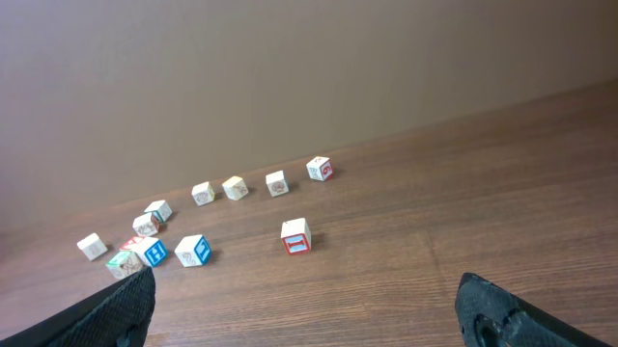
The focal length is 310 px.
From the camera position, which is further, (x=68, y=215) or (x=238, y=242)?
(x=68, y=215)

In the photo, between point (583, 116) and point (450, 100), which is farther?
point (450, 100)

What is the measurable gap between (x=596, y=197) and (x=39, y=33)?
853 mm

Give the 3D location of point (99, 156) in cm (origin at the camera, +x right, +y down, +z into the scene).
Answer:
(-44.3, -3.5, 66.8)

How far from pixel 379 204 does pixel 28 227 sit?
86.4cm

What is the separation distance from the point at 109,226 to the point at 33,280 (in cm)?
14.1

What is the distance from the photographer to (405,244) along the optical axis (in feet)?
1.130

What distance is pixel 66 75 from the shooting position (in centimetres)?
58.7

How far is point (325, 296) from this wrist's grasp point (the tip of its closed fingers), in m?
0.240

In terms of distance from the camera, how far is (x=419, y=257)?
1.057 feet

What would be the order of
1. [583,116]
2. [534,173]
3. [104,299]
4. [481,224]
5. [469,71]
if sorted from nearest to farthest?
[104,299] → [481,224] → [534,173] → [583,116] → [469,71]

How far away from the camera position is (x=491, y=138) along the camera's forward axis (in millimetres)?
481

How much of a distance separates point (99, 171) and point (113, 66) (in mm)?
244

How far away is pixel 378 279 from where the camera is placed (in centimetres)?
31.5

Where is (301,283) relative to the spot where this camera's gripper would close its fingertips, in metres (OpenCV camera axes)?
(-0.004, 0.086, 0.245)

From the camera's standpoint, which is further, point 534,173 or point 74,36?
point 74,36

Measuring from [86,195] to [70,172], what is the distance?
0.063 metres

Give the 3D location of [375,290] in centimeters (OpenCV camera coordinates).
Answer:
(6.7, 11.5, 30.4)

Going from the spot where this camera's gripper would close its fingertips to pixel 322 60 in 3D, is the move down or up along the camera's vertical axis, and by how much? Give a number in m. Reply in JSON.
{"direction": "up", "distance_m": 0.232}

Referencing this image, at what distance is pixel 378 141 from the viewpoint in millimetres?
596

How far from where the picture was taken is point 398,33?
1.706 feet

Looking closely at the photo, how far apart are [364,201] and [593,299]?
24.9 centimetres

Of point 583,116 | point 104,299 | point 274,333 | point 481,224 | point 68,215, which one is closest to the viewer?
point 104,299

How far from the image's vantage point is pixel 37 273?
54.5 centimetres

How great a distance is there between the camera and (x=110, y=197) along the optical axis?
2.362ft

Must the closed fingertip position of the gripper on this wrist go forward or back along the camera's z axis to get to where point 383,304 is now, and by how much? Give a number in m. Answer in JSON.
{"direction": "forward", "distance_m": 0.194}

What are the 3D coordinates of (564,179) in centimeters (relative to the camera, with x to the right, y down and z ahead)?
(29.7, 0.8, 35.6)
